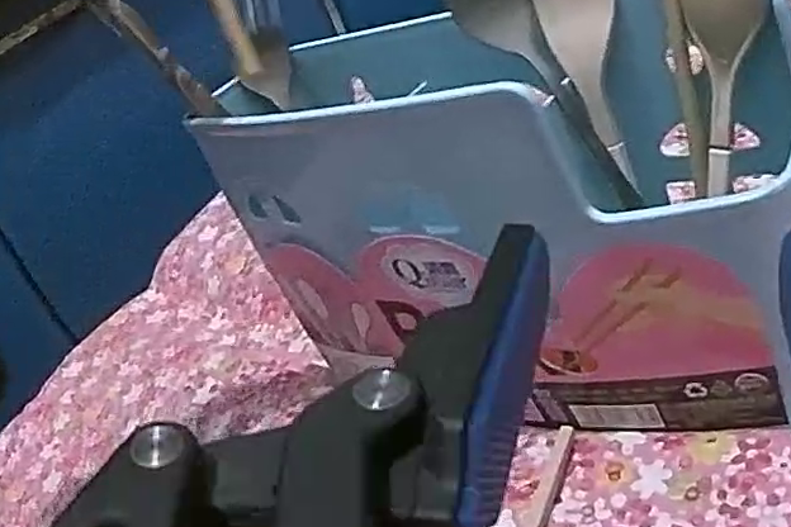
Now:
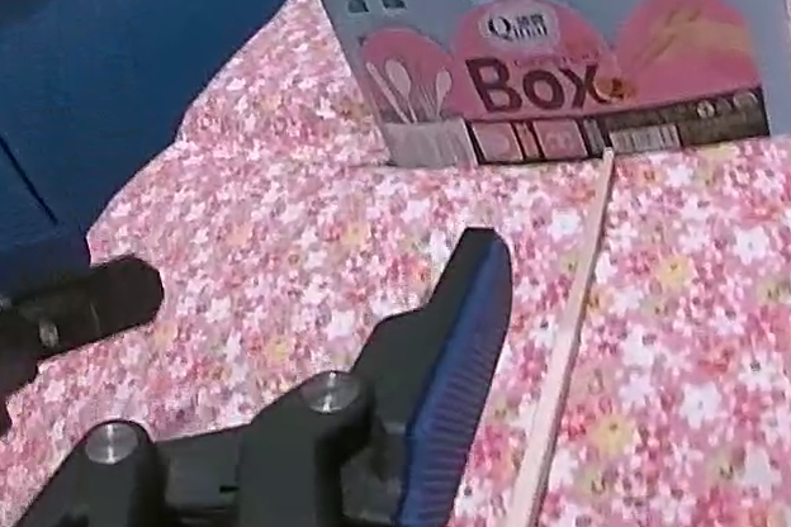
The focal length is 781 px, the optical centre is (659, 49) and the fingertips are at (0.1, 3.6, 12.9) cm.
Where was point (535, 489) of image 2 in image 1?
out of view
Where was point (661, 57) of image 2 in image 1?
[625, 328]
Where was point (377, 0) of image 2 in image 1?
[274, 209]
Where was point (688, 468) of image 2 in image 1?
out of view
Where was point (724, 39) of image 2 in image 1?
[715, 310]
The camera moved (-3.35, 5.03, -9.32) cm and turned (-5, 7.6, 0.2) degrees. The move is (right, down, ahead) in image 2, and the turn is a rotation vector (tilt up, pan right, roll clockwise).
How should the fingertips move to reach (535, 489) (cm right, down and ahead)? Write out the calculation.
Same point in image 1: out of view, so can't triangulate
Estimated depth ≈ 18.1 cm
Right of the camera ≈ -3.3 cm
Down from the camera ≈ 11.7 cm
Offset = (right, down, depth) - fingertips = (-3.3, 11.7, 18.1) - (0.1, 3.6, 12.9) = (-3.4, 8.1, 5.2) cm
Between the fingers? no
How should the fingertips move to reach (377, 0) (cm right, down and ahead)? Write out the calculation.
Same point in image 1: (274, 209)
Lens distortion: too large to triangulate
Estimated depth ≈ 29.4 cm
Right of the camera ≈ -11.1 cm
Down from the camera ≈ -1.9 cm
Offset = (right, down, depth) - fingertips = (-11.1, -1.9, 29.4) - (0.1, 3.6, 12.9) = (-11.2, -5.5, 16.5) cm
Between the fingers? no
